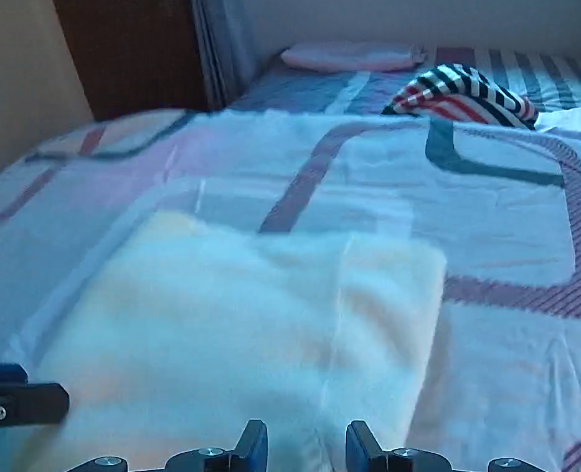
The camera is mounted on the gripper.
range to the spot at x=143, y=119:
61.0 centimeters.
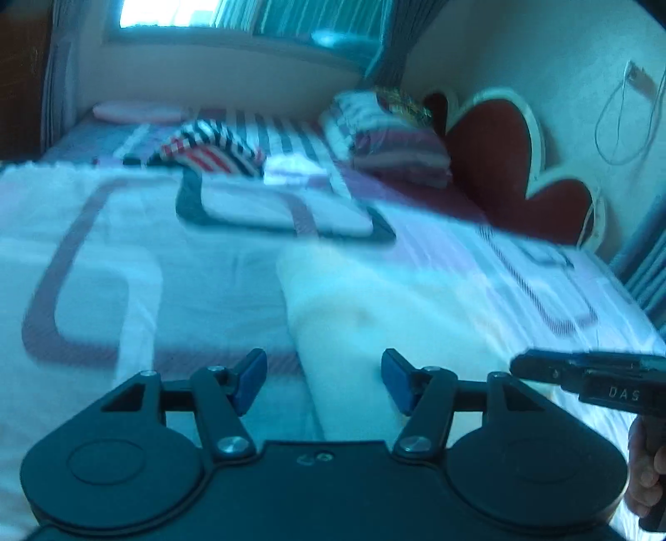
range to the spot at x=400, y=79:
155.6 centimeters.
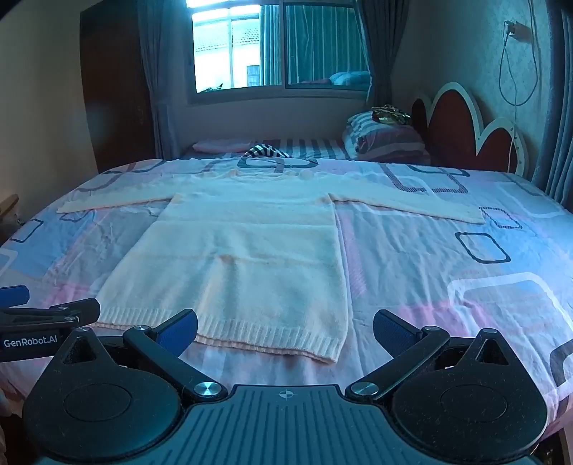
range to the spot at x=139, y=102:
194.7 centimeters.
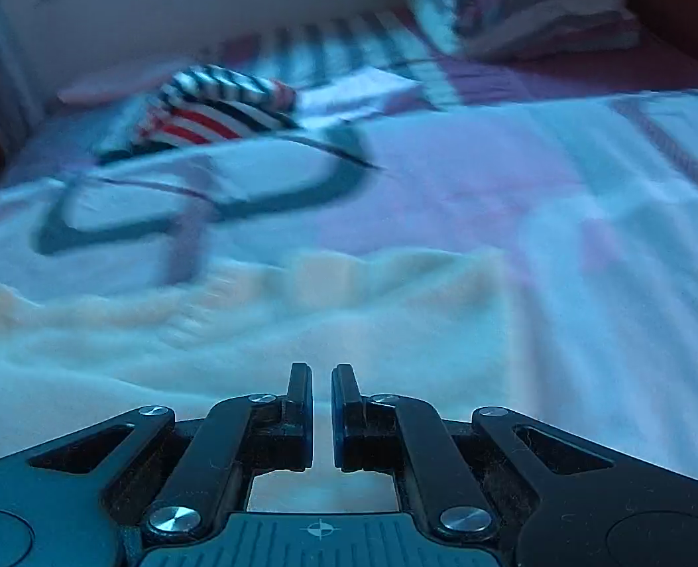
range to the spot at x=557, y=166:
27.9 centimeters.
